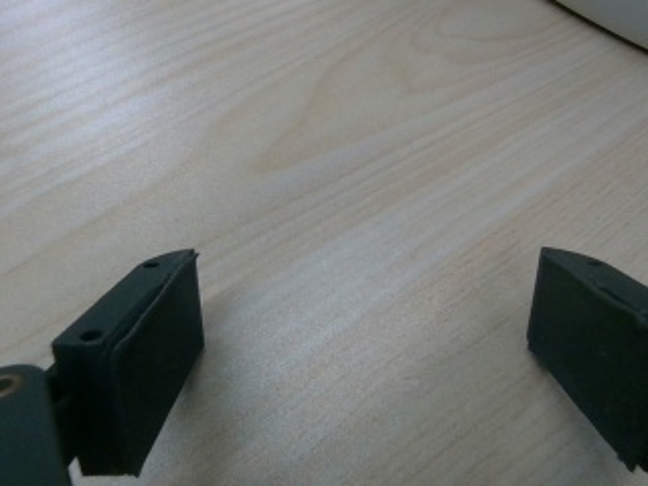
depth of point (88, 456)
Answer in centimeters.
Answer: 6.5 centimeters.
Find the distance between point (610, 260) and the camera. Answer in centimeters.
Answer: 11.8 centimeters.
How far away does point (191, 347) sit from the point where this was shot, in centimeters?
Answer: 9.1 centimeters.
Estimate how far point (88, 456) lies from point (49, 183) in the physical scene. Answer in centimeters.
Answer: 9.2 centimeters.
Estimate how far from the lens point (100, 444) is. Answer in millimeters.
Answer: 64 millimeters.
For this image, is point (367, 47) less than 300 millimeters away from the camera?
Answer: Yes.
